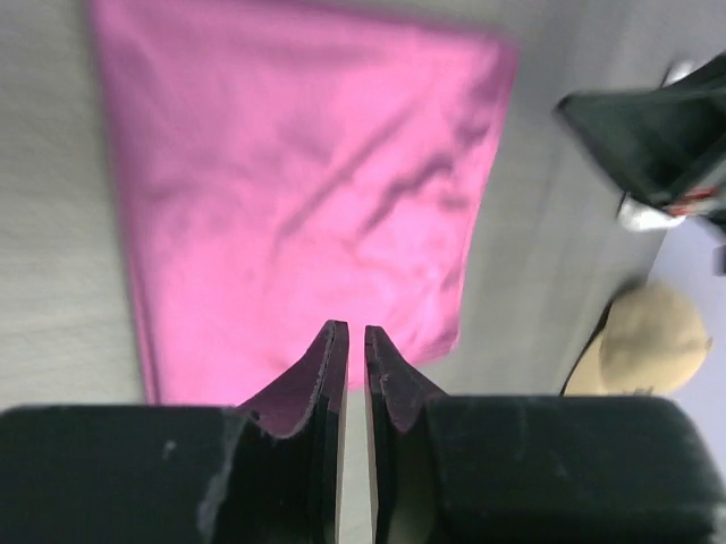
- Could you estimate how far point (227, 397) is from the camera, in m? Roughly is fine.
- roughly 0.26 meters
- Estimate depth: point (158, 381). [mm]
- roughly 227 millimeters
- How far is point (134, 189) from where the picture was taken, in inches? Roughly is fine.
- roughly 7 inches
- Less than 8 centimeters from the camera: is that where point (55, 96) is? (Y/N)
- N
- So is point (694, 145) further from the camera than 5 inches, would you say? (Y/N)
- Y
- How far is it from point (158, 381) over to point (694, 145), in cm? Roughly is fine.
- roughly 33 centimeters
